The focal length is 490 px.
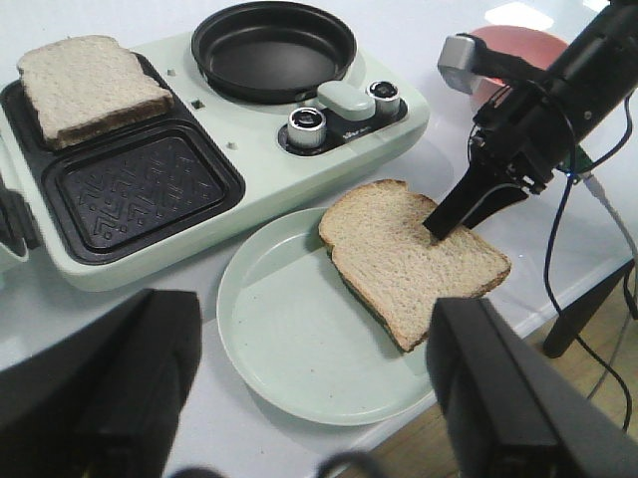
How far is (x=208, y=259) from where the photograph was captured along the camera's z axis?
0.415m

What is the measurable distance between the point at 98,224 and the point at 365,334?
218 millimetres

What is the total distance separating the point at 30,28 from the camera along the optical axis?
64.2cm

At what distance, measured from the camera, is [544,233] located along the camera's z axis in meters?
0.454

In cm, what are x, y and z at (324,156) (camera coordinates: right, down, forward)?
(0.4, -5.2, 42.1)

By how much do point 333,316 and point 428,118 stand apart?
0.693 ft

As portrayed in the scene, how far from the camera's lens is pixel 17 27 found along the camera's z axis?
2.105 ft

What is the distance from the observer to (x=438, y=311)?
10.7 cm

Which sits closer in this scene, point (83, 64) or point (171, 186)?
point (171, 186)

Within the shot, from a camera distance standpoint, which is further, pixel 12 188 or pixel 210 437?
pixel 12 188

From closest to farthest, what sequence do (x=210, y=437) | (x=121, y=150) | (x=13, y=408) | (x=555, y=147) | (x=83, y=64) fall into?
(x=13, y=408), (x=210, y=437), (x=555, y=147), (x=121, y=150), (x=83, y=64)

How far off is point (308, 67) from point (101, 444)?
19.10 inches

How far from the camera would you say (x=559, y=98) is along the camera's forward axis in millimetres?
344

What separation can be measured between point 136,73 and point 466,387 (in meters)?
0.453

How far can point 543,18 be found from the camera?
71.6 centimetres

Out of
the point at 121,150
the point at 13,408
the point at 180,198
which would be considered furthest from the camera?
the point at 121,150

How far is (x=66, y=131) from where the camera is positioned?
0.408 metres

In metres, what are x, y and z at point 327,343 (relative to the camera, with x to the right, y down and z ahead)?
(0.006, 0.095, 0.369)

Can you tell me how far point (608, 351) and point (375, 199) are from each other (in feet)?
3.738

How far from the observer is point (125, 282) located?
0.360 metres

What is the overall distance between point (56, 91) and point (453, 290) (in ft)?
1.252

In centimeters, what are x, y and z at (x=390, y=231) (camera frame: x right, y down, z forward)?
(5.9, 1.2, 40.7)

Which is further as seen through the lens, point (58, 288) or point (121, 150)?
point (121, 150)
